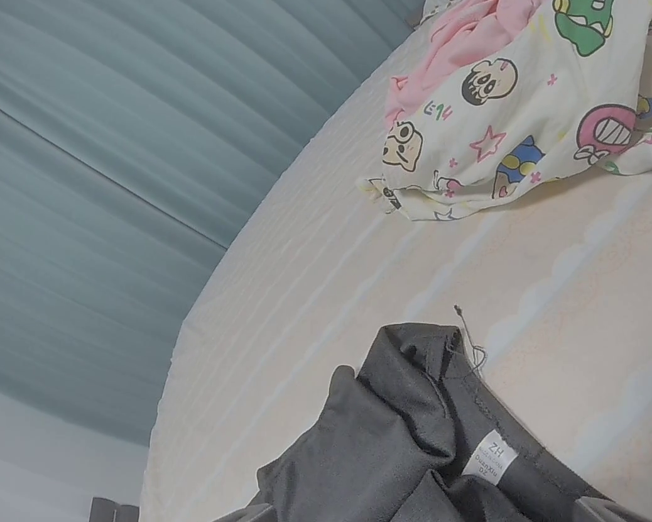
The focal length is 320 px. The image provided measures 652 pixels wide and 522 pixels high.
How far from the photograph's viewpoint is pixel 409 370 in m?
0.18

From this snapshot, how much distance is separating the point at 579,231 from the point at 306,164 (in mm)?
879

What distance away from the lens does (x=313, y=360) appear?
0.31 meters

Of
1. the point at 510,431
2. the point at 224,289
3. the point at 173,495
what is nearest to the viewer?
the point at 510,431

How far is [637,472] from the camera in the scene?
2.64 inches

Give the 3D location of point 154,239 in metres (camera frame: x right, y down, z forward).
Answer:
(-0.829, -0.128, 1.577)

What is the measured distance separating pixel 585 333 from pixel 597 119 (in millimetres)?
115

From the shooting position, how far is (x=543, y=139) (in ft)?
0.57

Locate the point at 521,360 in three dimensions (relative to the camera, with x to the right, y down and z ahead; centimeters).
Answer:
(9.9, 4.8, 14.0)

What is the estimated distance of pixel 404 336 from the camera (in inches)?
7.78

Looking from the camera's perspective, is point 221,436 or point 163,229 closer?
point 221,436

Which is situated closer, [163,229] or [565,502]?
[565,502]

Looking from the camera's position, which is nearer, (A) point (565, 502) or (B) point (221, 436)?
(A) point (565, 502)

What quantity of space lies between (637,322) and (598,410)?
46mm

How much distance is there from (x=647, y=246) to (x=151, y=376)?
2.25 meters

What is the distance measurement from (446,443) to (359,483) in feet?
0.20

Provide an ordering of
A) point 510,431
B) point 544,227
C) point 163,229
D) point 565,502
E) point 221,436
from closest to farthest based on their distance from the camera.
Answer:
point 565,502 → point 510,431 → point 544,227 → point 221,436 → point 163,229

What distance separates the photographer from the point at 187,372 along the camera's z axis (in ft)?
2.73

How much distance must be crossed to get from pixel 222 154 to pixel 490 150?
1464 millimetres

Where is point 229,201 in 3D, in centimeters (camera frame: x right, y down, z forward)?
(-45.0, -28.2, 157.8)

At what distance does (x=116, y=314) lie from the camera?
167.1 cm

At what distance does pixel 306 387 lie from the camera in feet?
0.97

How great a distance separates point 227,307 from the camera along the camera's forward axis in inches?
30.21
